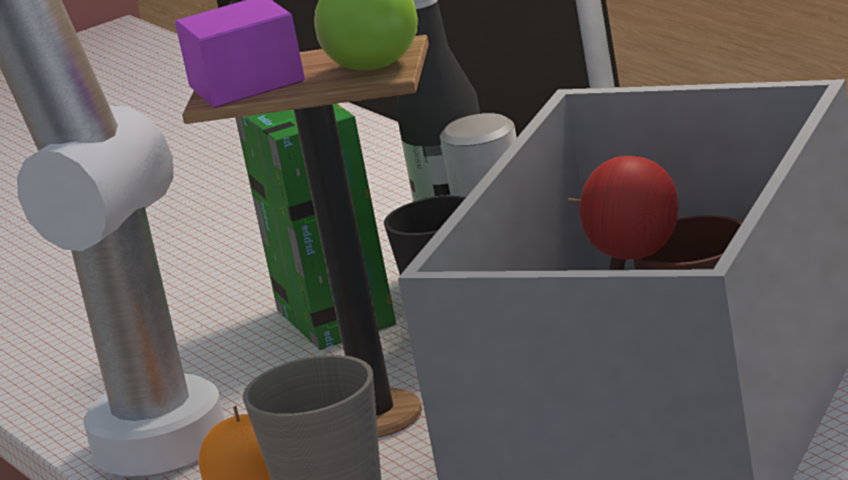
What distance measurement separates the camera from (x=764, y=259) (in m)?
1.609

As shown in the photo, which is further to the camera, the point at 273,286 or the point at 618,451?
the point at 273,286

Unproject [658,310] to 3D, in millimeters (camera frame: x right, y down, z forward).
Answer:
(134, 40, 1560)

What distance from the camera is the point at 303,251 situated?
6.321 ft

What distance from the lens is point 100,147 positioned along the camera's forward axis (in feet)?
5.732

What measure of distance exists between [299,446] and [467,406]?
10.3 centimetres

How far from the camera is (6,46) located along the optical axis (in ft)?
5.688

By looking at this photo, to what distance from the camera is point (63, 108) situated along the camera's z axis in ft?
5.711

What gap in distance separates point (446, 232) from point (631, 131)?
23.3 cm

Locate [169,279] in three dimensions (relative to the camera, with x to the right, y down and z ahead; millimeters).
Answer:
(-198, 31, 2129)

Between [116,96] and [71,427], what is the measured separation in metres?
0.711

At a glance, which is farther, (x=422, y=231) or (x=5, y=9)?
(x=422, y=231)

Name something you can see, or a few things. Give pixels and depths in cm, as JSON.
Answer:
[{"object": "block", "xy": [240, 51], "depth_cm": 170.6}]

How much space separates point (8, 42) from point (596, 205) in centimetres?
38.7

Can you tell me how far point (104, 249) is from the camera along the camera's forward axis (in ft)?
5.808

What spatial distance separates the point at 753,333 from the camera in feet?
5.206

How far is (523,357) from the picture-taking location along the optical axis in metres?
1.606

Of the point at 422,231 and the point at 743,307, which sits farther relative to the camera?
the point at 422,231
